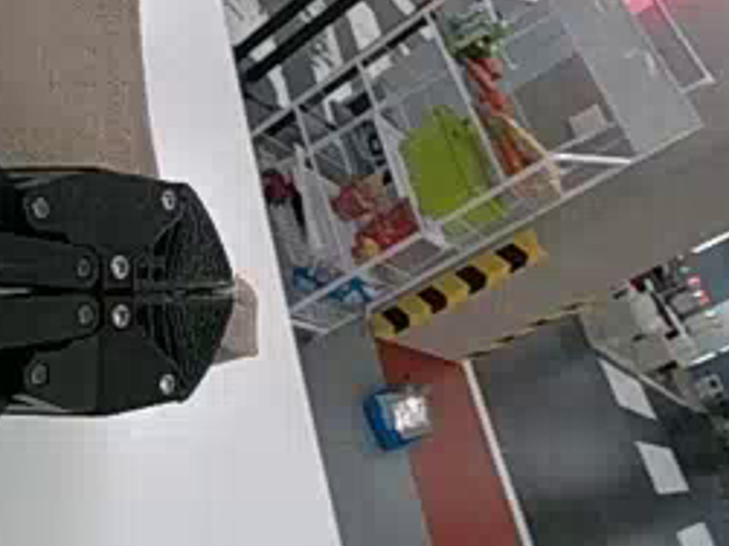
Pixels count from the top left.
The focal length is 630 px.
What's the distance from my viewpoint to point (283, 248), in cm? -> approx. 222.1 centimeters
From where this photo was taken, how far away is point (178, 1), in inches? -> approx. 37.6 inches
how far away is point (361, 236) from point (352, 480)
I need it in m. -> approx. 0.817 meters
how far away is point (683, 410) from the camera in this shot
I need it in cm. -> approx. 1013.7 centimeters
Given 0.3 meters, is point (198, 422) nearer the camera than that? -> no
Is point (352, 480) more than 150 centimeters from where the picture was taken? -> yes
